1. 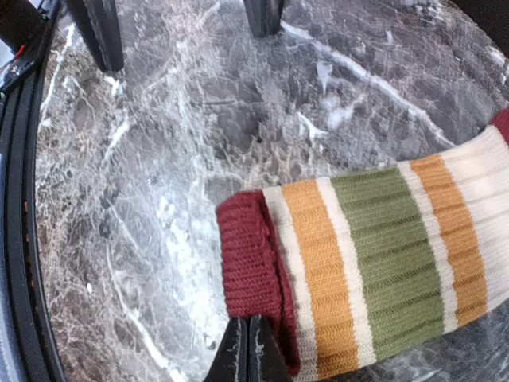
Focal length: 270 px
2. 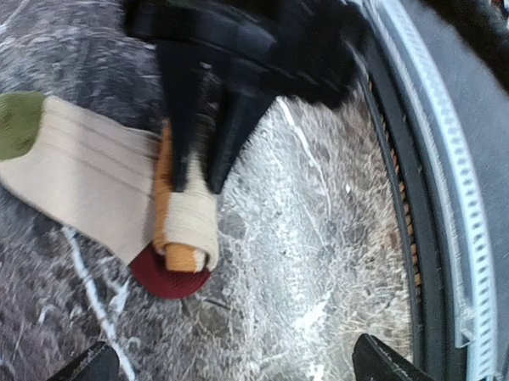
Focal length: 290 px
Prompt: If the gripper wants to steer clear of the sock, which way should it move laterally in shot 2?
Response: right

